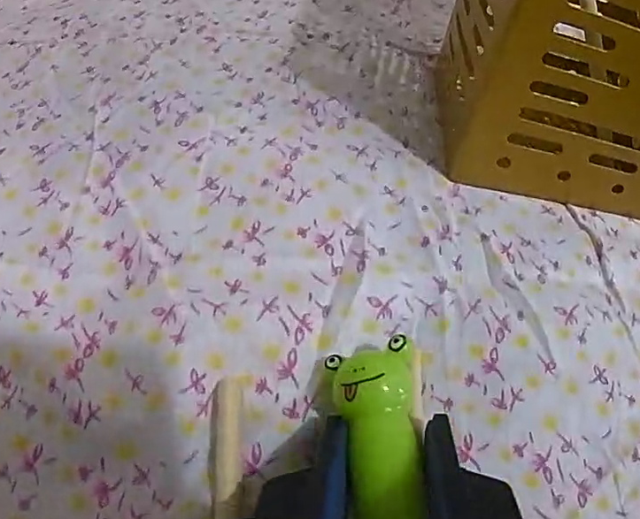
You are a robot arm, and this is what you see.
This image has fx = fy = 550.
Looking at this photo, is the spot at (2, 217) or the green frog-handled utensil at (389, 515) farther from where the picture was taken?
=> the spot at (2, 217)
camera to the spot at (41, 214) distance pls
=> 15.1 centimeters
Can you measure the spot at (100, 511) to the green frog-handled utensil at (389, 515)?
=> 6.4 centimeters
